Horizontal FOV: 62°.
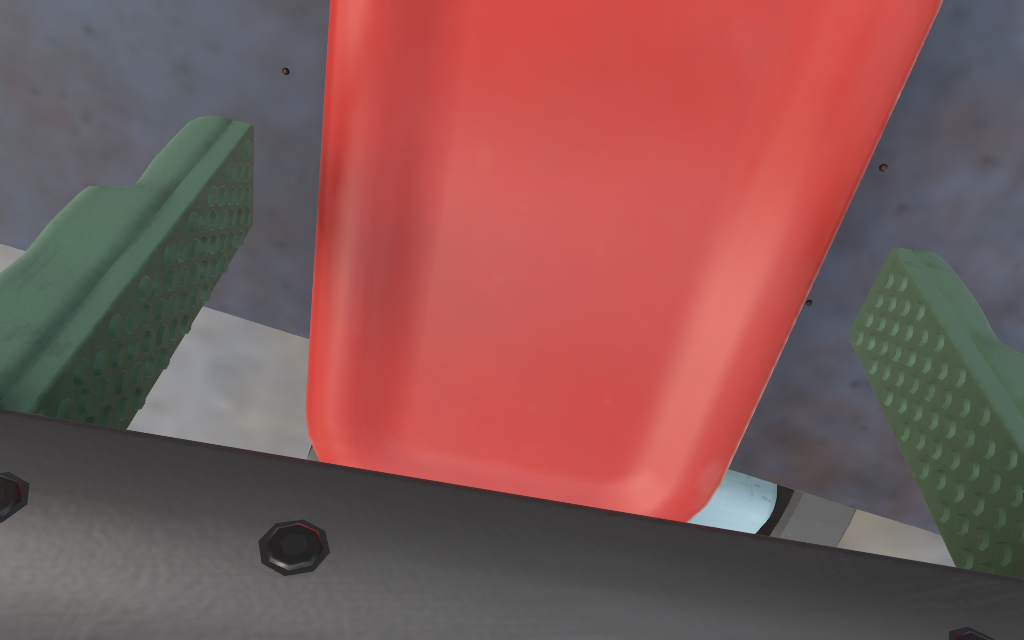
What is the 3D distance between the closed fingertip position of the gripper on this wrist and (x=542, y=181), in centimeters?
1.5

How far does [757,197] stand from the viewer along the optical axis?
0.525 ft

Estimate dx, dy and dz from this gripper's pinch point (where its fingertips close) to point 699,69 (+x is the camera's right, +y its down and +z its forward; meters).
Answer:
(0.022, -0.028, -0.005)

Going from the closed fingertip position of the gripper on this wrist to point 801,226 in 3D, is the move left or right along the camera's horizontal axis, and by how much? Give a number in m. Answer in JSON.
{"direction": "right", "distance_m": 0.044}

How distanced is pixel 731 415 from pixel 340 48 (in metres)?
0.109

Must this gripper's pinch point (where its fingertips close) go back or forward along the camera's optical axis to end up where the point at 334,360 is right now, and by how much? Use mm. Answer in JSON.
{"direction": "forward", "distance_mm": 31}

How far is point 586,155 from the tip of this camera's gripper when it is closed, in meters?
0.017

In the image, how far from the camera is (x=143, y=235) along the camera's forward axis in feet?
0.360

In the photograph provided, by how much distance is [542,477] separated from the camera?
0.670 ft

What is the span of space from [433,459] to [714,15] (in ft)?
0.381

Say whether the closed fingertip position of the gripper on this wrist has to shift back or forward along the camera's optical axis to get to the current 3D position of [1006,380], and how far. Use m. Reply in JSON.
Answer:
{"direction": "back", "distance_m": 0.034}

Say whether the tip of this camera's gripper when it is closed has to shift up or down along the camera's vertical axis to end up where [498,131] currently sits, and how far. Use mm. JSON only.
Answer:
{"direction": "up", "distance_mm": 19}

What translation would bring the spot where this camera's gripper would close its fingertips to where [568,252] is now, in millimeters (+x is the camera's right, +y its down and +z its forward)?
(1, 2, 17)

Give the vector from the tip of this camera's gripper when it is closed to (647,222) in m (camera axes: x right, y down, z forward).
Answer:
(0.016, -0.004, 0.013)

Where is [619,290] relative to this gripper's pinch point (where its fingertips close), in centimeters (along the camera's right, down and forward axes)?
(1.2, 0.9, 2.2)

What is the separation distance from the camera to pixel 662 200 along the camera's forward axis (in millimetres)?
161

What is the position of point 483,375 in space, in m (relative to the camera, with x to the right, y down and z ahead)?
(-0.006, 0.012, 0.188)

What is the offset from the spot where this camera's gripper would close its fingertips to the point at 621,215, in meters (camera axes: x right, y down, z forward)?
(0.011, -0.005, 0.012)

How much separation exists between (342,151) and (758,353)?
9.2 centimetres

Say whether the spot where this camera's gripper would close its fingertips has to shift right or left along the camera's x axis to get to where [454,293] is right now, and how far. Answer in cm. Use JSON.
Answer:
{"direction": "left", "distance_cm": 2.2}
